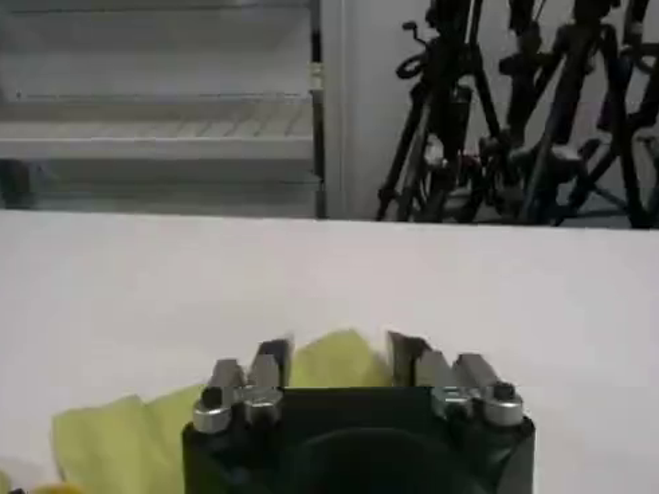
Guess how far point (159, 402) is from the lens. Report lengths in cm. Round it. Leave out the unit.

21

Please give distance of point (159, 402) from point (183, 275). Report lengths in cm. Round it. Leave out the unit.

11

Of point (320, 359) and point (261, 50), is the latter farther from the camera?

yes

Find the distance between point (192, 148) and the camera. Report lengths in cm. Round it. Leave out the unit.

84

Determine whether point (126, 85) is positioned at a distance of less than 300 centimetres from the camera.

yes

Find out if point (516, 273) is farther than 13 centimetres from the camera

yes

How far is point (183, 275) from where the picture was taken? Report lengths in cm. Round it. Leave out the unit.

31

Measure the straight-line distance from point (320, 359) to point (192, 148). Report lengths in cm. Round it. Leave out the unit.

70

